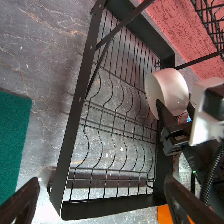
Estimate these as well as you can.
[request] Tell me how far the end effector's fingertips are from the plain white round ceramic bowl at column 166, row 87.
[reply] approx. 21.7 cm
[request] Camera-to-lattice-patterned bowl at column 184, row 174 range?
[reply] approx. 30.6 cm
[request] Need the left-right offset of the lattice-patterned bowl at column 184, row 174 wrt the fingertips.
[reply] 20.3 cm to the right
